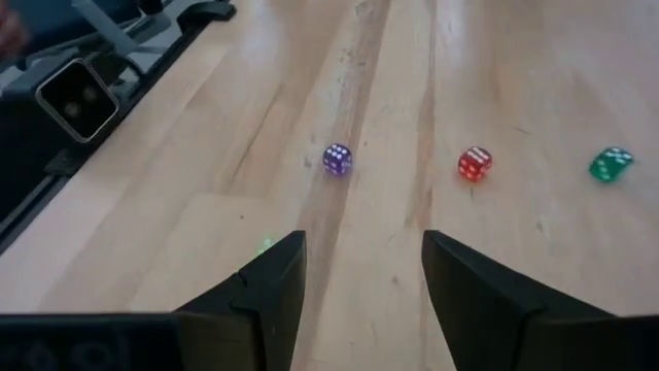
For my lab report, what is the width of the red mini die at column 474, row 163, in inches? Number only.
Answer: 0.8
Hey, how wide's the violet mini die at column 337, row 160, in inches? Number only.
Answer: 0.7
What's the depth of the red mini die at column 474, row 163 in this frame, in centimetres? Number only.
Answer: 19.1
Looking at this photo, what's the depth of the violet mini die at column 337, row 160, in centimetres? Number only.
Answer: 19.9
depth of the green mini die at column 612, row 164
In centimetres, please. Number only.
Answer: 18.2
